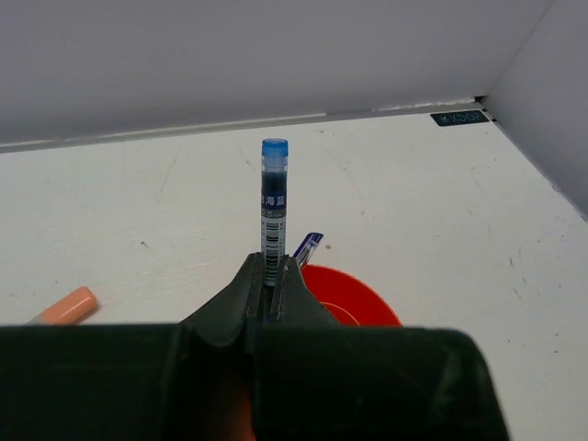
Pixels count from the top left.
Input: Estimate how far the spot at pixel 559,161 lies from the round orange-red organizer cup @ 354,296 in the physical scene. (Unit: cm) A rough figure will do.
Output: Approx. 51 cm.
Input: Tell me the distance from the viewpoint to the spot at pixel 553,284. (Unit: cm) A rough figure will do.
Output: Approx. 43 cm.
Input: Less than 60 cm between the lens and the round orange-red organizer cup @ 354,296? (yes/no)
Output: Yes.
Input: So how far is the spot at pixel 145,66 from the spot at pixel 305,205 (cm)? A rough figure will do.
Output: Approx. 27 cm.
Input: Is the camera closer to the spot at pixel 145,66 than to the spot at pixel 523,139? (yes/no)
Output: Yes.
